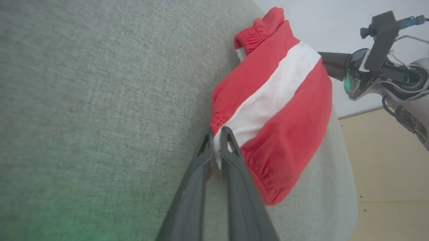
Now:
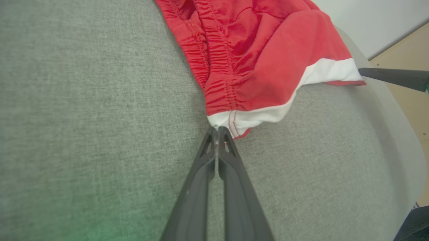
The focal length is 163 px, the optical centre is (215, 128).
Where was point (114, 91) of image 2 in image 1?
[136, 28]
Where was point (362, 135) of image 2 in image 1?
[317, 168]
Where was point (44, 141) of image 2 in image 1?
[58, 34]
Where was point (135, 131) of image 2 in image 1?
[143, 69]
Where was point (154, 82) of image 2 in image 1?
[172, 40]
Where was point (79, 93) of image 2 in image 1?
[105, 13]
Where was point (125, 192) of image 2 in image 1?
[115, 114]
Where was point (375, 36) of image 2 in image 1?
[347, 102]
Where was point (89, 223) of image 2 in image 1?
[70, 125]
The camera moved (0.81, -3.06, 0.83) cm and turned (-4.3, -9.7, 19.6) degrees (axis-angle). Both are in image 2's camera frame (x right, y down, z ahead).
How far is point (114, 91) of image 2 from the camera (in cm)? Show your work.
Match in image 1: (136, 28)
Lens distortion: small
Corrected for the turn = (136, 28) rotated by (4.3, 9.7, -19.6) degrees = (136, 47)
Parallax in y = 47 - 91 = -44 px
Pixels from centre = 47 - 128 = -81 px
Depth = (focal length · move down - pixels from centre · move ahead) / parallax = (163 · (-3.06) - (-81) · 0.83) / (-44) = (-498.78 - (-67.23)) / (-44) = -431.55 / (-44) = 9.8 cm
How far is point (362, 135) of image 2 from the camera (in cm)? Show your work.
Match in image 1: (317, 168)
Lens distortion: small
Corrected for the turn = (317, 168) rotated by (4.3, 9.7, -19.6) degrees = (366, 114)
Parallax in y = 114 - 135 = -21 px
Pixels from centre = 114 - 128 = -14 px
Depth = (focal length · move down - pixels from centre · move ahead) / parallax = (163 · (-3.06) - (-14) · 0.83) / (-21) = (-498.78 - (-11.62)) / (-21) = -487.16 / (-21) = 23.2 cm
